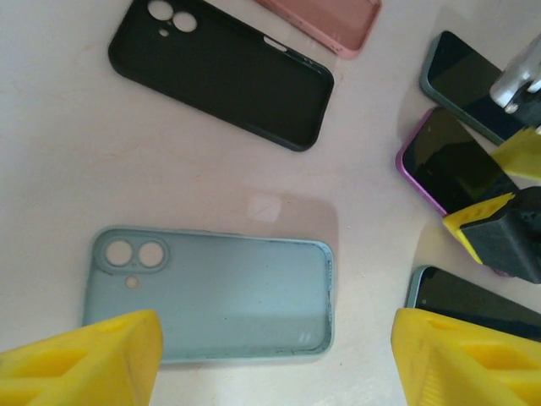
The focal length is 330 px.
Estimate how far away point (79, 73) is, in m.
0.207
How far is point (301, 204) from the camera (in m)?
0.235
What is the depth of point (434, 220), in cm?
26.8
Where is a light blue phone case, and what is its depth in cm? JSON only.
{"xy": [212, 296], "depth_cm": 20.3}
